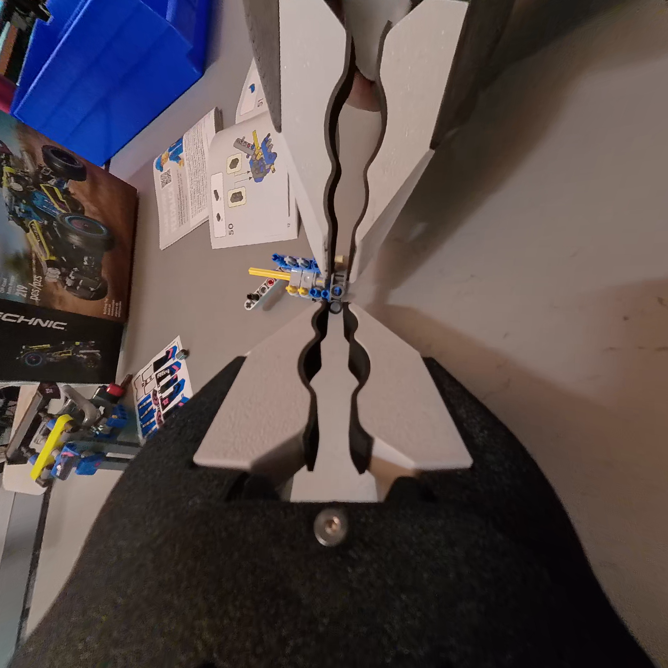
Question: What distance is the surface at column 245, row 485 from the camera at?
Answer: 61 millimetres

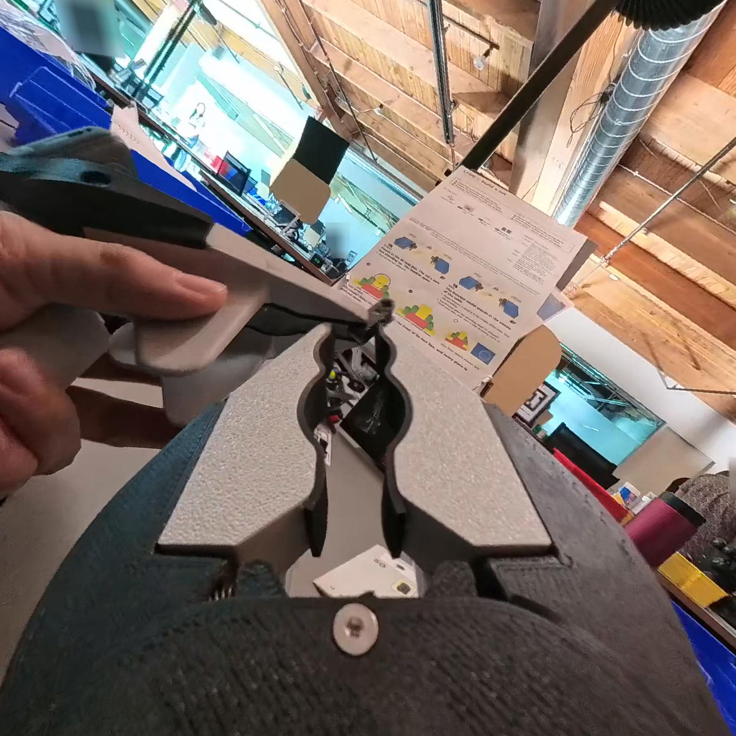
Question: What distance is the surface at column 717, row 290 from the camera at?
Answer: 4599 millimetres

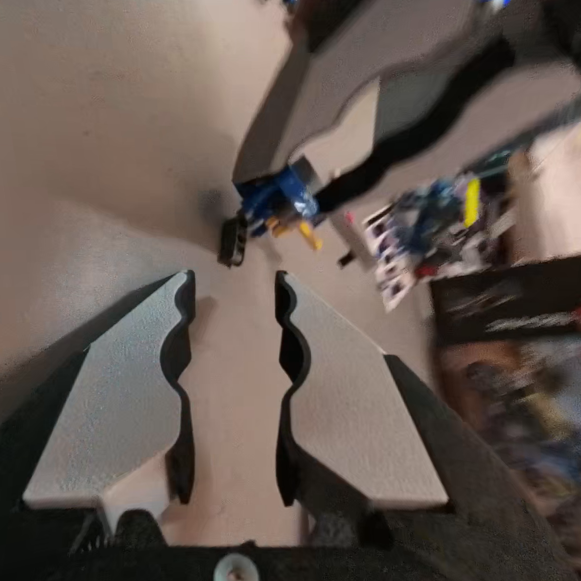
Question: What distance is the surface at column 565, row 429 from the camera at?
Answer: 353 millimetres

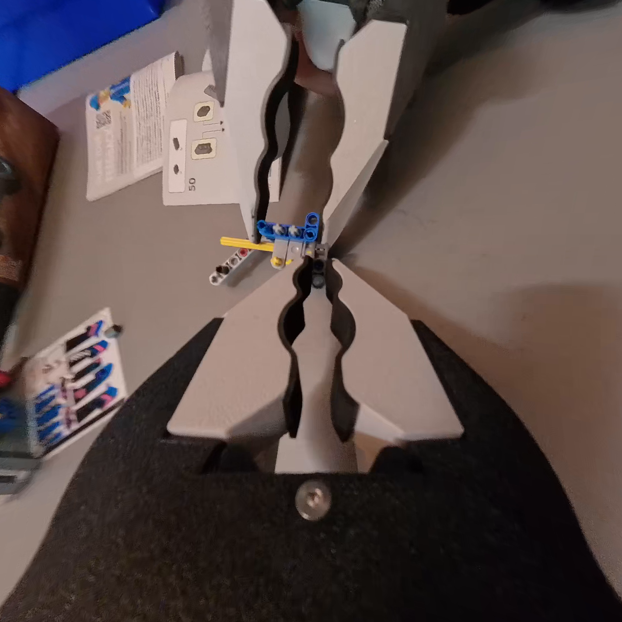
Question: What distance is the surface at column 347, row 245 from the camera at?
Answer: 176 millimetres

